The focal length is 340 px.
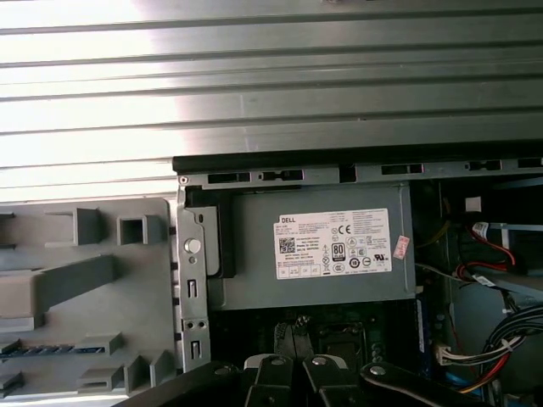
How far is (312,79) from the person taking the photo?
388mm

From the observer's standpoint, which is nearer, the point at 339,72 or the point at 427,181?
the point at 427,181

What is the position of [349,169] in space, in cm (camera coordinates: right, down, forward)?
(5.1, -2.5, 21.7)

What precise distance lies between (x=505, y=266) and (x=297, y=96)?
27.2cm

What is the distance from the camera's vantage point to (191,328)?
0.207 metres

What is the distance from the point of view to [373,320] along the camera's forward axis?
363 mm

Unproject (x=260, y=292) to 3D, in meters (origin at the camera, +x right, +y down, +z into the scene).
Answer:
(-0.006, 0.056, 0.222)

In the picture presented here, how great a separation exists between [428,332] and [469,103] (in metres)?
0.265

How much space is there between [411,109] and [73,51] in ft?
1.303

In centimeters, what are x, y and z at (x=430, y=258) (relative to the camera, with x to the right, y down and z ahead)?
(17.8, 5.6, 37.1)

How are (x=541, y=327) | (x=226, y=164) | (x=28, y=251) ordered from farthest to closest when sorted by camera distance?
(x=28, y=251) > (x=541, y=327) > (x=226, y=164)

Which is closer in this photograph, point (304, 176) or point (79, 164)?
point (304, 176)

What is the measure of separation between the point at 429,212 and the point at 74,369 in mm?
431

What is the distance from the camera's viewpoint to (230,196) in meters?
0.219

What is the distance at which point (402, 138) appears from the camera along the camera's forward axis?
386 millimetres

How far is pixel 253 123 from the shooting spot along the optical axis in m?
0.384

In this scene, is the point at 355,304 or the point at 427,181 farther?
the point at 355,304

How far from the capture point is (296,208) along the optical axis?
0.735 feet

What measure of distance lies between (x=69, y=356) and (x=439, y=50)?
0.546m

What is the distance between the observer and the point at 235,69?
1.267 feet

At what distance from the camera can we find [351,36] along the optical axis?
39.0 centimetres

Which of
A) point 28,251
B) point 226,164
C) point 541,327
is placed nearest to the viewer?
point 226,164

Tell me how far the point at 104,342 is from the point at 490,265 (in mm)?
391
